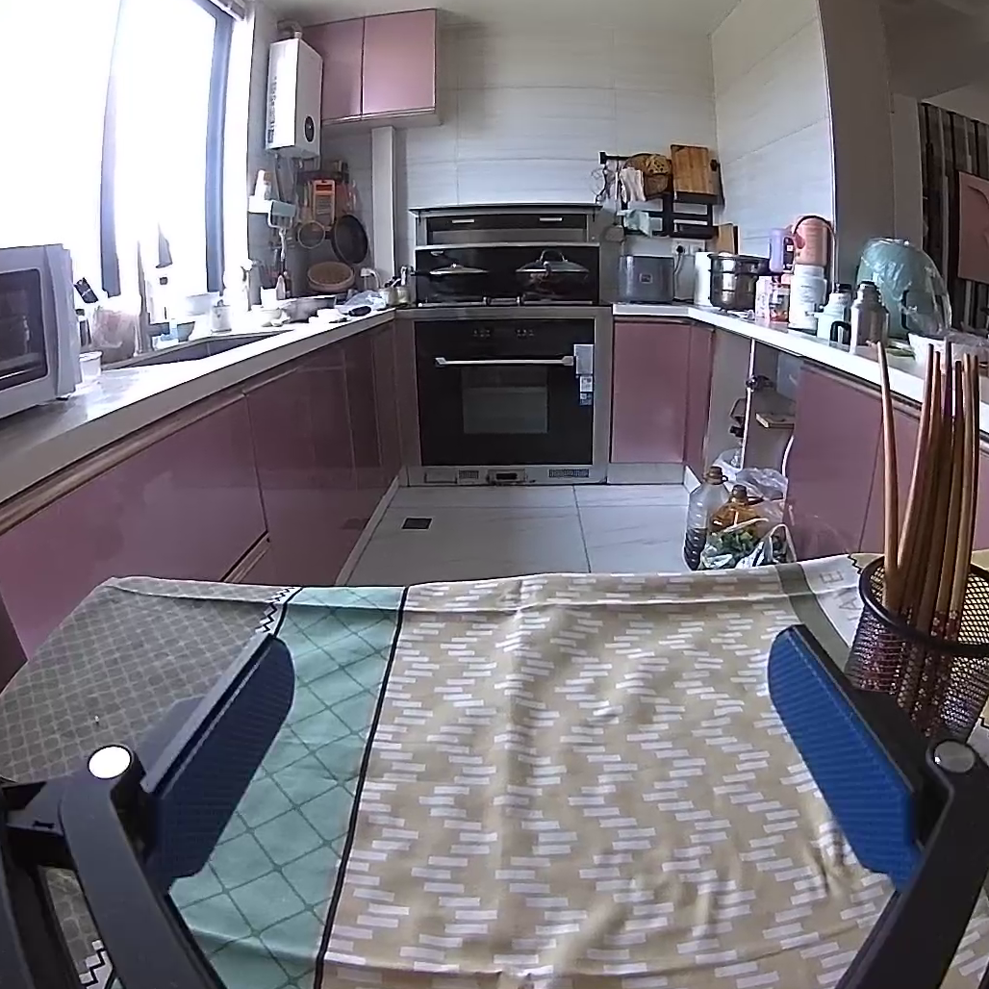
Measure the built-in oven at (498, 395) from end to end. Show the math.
Real span ≈ 80.2 cm
Edges: (418, 396), (607, 394)
Span in pixels = √((607 - 418)² + (396 - 394)²) = 189 px
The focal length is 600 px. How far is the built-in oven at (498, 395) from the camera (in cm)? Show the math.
Distance from the camera = focal length × real span / span in pixels = 600 × 80.2 / 189 = 254.6 cm
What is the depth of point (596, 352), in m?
2.430
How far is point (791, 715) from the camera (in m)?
0.099
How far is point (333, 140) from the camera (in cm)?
255.6
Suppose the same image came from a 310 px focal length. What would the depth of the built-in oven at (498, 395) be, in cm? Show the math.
Distance from the camera = focal length × real span / span in pixels = 310 × 80.2 / 189 = 131.5 cm
